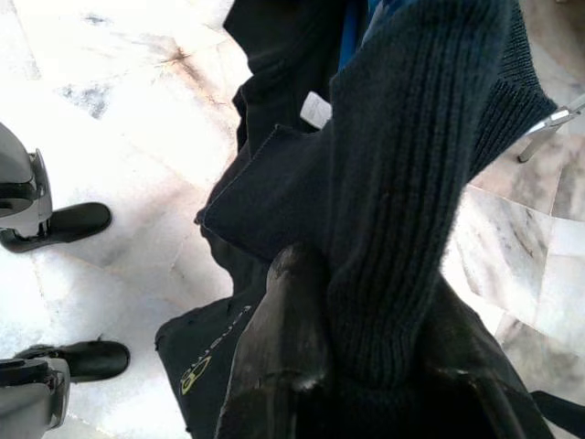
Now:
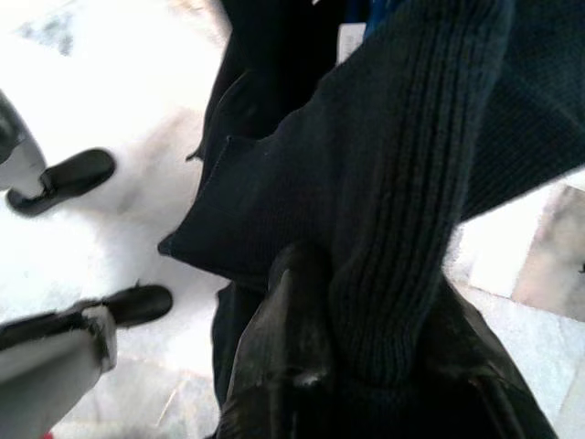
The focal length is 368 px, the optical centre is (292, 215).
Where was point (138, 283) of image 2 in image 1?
[100, 338]
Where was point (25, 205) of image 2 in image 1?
[15, 241]
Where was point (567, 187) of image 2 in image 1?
[515, 320]
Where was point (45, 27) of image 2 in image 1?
[84, 92]
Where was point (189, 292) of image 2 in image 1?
[147, 355]
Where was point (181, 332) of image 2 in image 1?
[129, 396]
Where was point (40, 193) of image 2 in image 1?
[35, 233]
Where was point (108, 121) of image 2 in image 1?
[115, 180]
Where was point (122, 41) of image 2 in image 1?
[147, 116]
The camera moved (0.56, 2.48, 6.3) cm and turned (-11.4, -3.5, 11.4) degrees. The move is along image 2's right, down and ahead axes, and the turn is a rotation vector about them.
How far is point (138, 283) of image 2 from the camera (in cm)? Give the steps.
Same point in image 1: (100, 338)
Lens distortion: small
With the camera's turn undone = (100, 338) rotated by (11.4, 3.5, -11.4) degrees = (155, 289)
Disparity in x = 155 - 138 = 17 px
Pixels from centre = 155 - 292 = -137 px
Depth = (focal length * move right - pixels from centre * move ahead) / disparity = (368 * 0.56 - (-137) * 6.3) / 17 = (206.08 - (-863.1)) / 17 = 1069.18 / 17 = 62.9 cm
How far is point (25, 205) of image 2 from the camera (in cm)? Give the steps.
Same point in image 1: (15, 241)
Lens distortion: small
With the camera's turn undone = (15, 241) rotated by (11.4, 3.5, -11.4) degrees = (54, 218)
Disparity in x = 54 - 25 = 29 px
Pixels from centre = 54 - 292 = -238 px
Depth = (focal length * move right - pixels from centre * move ahead) / disparity = (368 * 0.56 - (-238) * 6.3) / 29 = (206.08 - (-1499.4)) / 29 = 1705.48 / 29 = 58.8 cm
